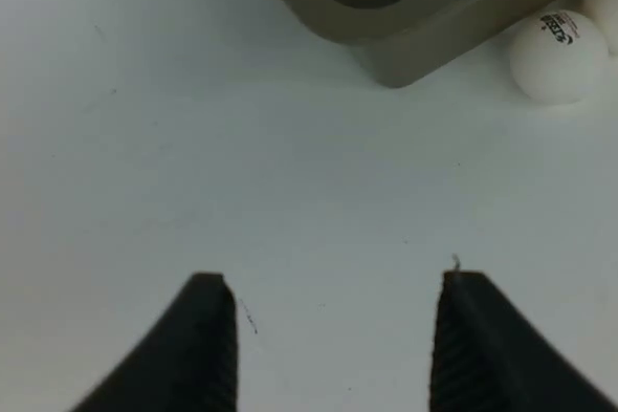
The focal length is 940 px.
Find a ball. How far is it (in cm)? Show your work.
Pixel: (557, 52)
Edge pixels: (511, 67), (607, 48)
Size in pixels = sqrt((607 - 511)^2 + (67 - 48)^2) = 98 px
Actual size: about 3.9 cm
Distance = focal length * actual size / size in pixels = 940 * 3.9 / 98 = 37.4 cm
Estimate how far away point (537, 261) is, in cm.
37.6
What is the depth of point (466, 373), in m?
0.098
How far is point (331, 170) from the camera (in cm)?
41.3
